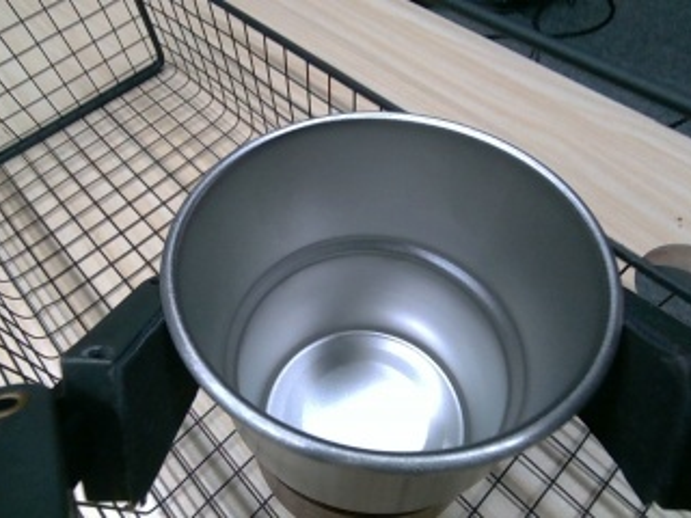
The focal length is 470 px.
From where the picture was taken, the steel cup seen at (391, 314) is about 123 mm away.
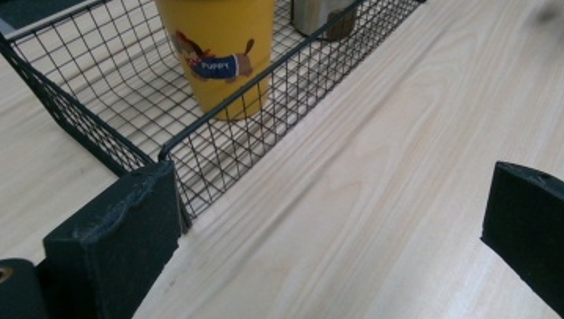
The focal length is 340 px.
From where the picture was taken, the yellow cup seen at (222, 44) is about 209 mm away.
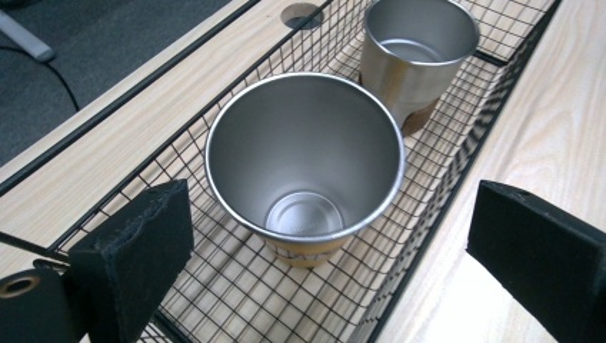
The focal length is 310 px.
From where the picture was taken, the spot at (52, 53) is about 1249 mm away.
